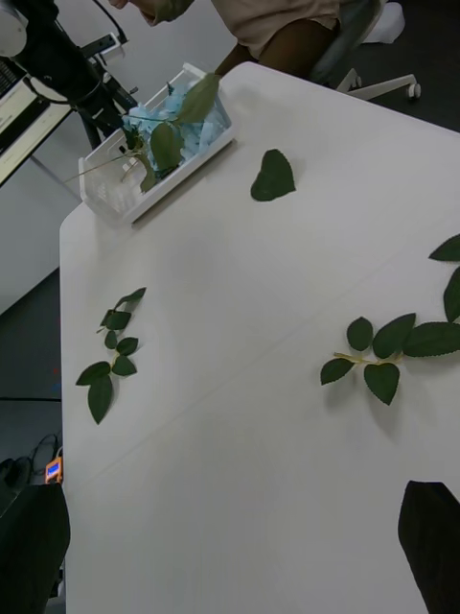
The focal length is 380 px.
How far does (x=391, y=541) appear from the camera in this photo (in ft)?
0.998

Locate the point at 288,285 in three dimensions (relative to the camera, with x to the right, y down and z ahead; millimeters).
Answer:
(87, -31, 512)

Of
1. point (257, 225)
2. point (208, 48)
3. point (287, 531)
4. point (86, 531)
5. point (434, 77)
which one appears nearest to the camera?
point (287, 531)

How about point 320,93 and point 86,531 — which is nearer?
point 86,531

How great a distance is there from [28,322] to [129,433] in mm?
2583

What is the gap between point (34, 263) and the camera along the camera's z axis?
279.9 centimetres

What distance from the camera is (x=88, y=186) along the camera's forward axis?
0.854 meters

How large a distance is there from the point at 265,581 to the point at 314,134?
65.7 centimetres

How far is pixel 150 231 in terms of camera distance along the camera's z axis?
2.643 feet

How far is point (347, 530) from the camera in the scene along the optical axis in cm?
32.5

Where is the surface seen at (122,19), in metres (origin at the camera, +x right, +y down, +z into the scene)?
(-0.585, -1.643, 2.120)

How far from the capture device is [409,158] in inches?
20.20

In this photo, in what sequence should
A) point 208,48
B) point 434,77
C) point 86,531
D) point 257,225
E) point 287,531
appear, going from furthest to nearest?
point 208,48 → point 434,77 → point 257,225 → point 86,531 → point 287,531

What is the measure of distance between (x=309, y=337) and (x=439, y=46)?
2048 millimetres

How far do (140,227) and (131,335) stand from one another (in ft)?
0.997

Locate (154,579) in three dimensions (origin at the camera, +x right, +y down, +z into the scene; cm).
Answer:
(-7.4, 28.7, 39.4)

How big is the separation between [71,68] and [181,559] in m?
0.745

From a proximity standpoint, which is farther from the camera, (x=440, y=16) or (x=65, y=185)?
(x=65, y=185)

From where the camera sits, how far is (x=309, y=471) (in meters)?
0.369

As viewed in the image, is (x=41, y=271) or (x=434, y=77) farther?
(x=41, y=271)

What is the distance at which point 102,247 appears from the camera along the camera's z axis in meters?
0.901

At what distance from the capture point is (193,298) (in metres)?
0.608

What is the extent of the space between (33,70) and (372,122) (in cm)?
55.7
